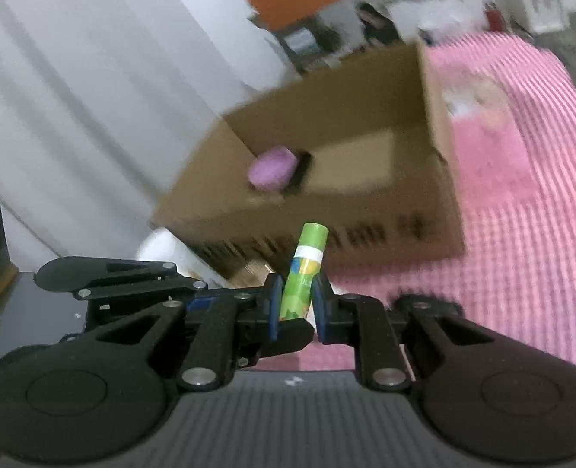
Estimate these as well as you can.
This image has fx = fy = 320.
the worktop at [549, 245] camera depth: 8 in.
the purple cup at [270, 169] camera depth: 19 in.
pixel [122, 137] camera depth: 47 in.
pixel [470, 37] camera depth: 17 in.
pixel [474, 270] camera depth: 9 in.
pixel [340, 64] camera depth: 14 in.
